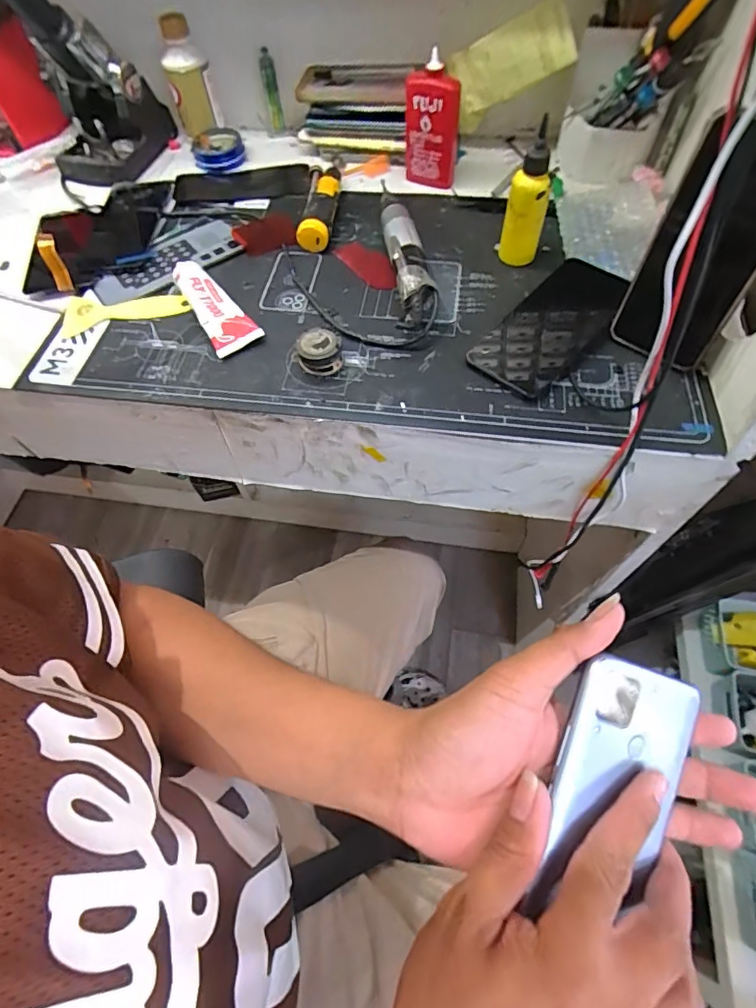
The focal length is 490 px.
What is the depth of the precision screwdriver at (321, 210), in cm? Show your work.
Edges: (331, 167), (308, 252)
Actual span parallel to the image plane ≈ 9.6 cm
Apparent span = √((331 − 308)² + (252 − 167)²) = 88 px
Distance from the camera = focal length × actual span ÷ apparent span = 490 × 9.6 ÷ 88 = 53.5 cm
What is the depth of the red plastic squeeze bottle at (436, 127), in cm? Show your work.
Edges: (434, 46), (434, 188)
Actual span parallel to the image plane ≈ 15.6 cm
Apparent span = 188 − 46 = 142 px
Distance from the camera = focal length × actual span ÷ apparent span = 490 × 15.6 ÷ 142 = 53.8 cm
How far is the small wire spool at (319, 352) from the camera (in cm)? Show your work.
Edges: (319, 327), (319, 376)
Actual span parallel to the image plane ≈ 4.2 cm
Apparent span = 376 − 327 = 49 px
Distance from the camera = focal length × actual span ÷ apparent span = 490 × 4.2 ÷ 49 = 42.0 cm
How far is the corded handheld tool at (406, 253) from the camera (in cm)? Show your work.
Edges: (385, 188), (409, 333)
Actual span parallel to the image plane ≈ 14.3 cm
Apparent span = √((409 − 385)² + (333 − 188)²) = 147 px
Distance from the camera = focal length × actual span ÷ apparent span = 490 × 14.3 ÷ 147 = 47.7 cm
